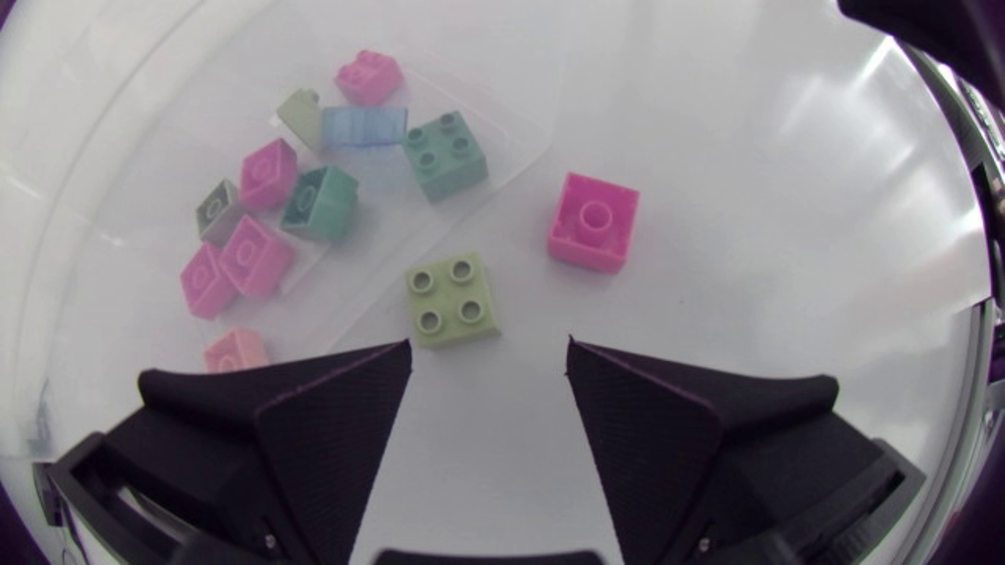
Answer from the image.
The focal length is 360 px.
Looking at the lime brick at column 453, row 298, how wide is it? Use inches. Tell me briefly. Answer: Roughly 1.2 in.
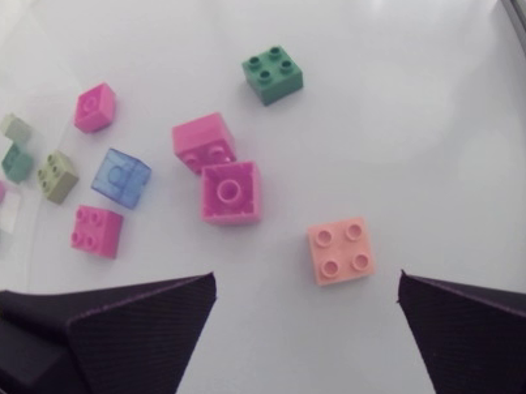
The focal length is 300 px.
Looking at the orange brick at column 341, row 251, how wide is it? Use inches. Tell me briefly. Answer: Roughly 1.2 in.
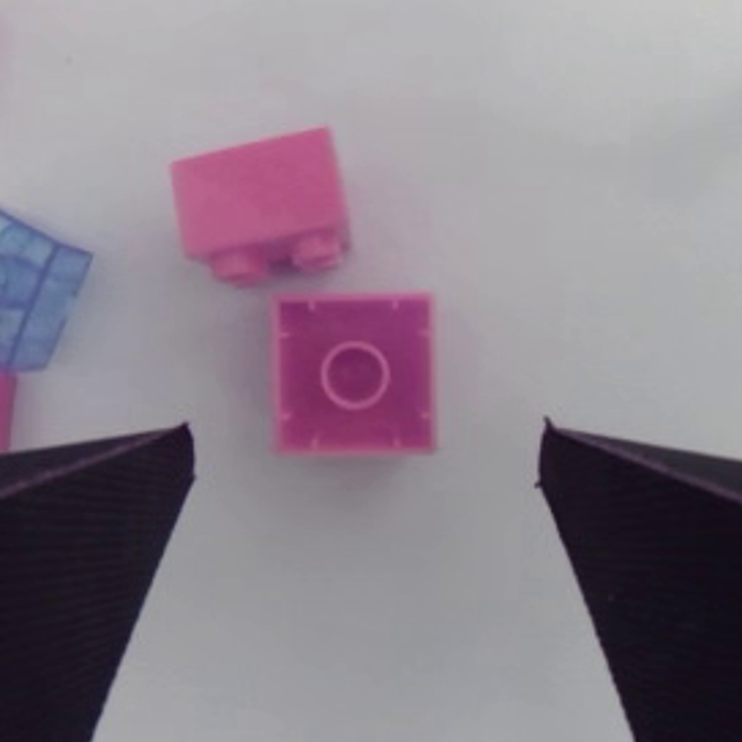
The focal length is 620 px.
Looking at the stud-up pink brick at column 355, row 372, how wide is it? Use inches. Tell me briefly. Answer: Roughly 1.2 in.
